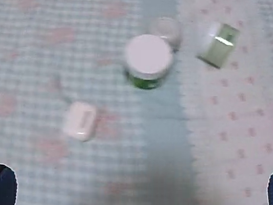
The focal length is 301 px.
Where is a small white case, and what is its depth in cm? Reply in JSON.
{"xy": [79, 120], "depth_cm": 44.2}
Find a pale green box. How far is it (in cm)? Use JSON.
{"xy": [219, 43], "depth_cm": 48.0}
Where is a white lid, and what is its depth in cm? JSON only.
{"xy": [147, 63], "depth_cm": 44.4}
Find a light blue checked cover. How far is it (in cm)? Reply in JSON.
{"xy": [46, 4], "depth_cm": 55.6}
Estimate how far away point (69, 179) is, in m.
0.402
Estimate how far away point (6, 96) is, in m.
0.459
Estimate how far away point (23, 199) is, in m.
0.381
